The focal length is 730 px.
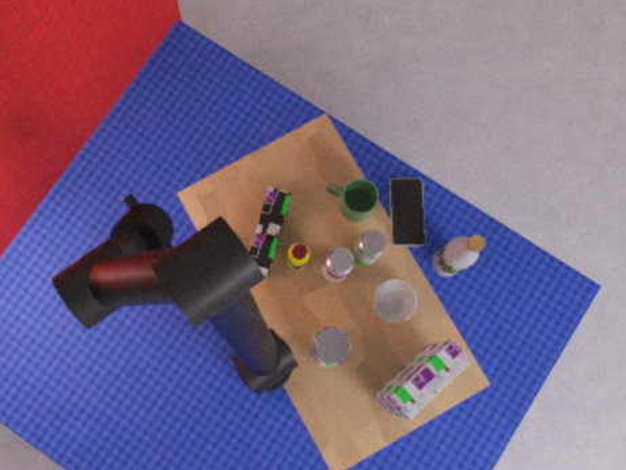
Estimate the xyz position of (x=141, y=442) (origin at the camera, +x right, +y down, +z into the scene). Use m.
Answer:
(-0.348, 0.422, 1.455)

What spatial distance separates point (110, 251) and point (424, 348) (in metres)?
0.774

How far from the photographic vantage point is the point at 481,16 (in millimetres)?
2345

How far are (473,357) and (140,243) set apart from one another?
2.550 feet

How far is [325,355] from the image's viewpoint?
4.564 feet

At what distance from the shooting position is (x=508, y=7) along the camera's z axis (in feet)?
7.734

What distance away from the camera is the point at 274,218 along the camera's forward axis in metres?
1.522

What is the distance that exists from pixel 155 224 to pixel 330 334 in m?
0.451

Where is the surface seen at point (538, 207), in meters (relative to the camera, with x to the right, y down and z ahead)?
(0.674, -0.083, 2.237)

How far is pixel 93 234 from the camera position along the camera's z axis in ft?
5.016

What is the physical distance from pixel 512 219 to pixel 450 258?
2.847ft

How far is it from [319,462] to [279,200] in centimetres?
54.3

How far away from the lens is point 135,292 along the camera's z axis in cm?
88.3

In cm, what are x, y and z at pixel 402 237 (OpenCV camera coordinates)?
(18.9, 0.5, 156.2)

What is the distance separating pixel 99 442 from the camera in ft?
4.753

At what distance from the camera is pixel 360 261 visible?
4.962 feet

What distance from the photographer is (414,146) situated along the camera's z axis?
224.9 cm
